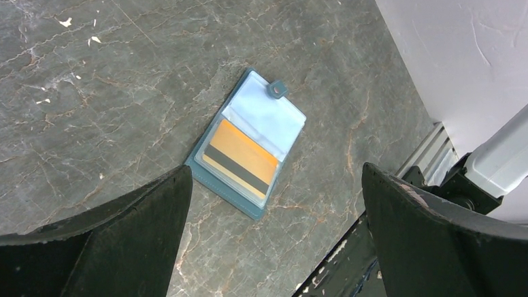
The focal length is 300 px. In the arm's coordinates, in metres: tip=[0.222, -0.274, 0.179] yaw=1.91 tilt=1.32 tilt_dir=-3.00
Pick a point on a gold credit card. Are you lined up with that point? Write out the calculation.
Gold credit card: at (233, 154)
Spot straight below the gripper: (170, 207)
Gap right in the image ~ 0.058 m
Gap up in the image ~ 0.059 m
Image right, in the arm's axes = (cos(yaw), sin(yaw)) = (cos(1.91), sin(1.91)) = (-0.333, 0.943)
Image up, in the arm's axes = (-sin(yaw), cos(yaw)) = (-0.943, -0.333)
Move = gap right * image right + gap up * image up = 0.058 * (-0.333, 0.943) + 0.059 * (-0.943, -0.333) = (-0.075, 0.035) m
Goal = tip + move = (0.222, -0.274) + (-0.075, 0.035) = (0.147, -0.239) m
Distance to move = sqrt((-0.075)**2 + 0.035**2) = 0.083 m
Lined up (within 0.02 m)? 0.083 >= 0.02, so no
